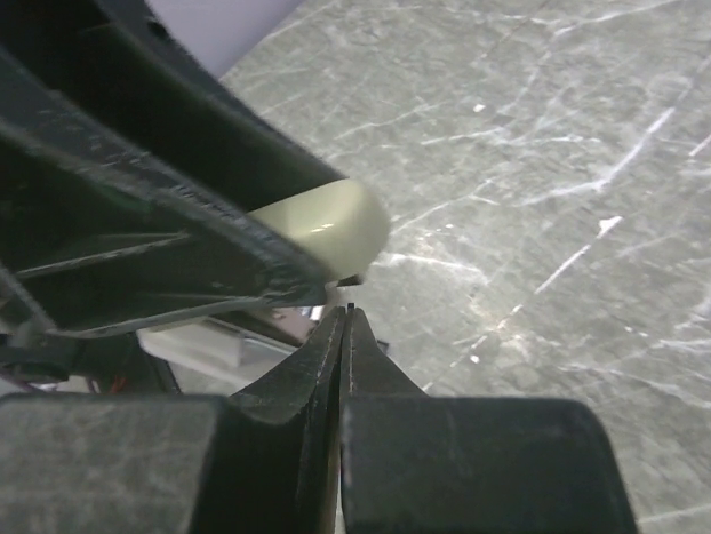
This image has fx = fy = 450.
Pixel column 594, row 100 lies at roughly 16.5 inches from the camera.
Taking depth into account, pixel column 370, row 508 and pixel column 325, row 126 are 21.0 inches apart.
From the camera, pixel column 465, row 221 is more distant than pixel column 370, row 508 by 15.6 inches.
Seen from the camera, pixel column 220, row 372 lies at a depth of 6.7 inches.
The range from the camera to pixel column 325, row 126 is 20.8 inches.
Of pixel column 336, row 224 and pixel column 466, row 186, the one in front from the camera's view is pixel column 336, row 224.
As the crow flies, pixel column 336, row 224 to pixel column 466, row 186 is 13.8 inches.
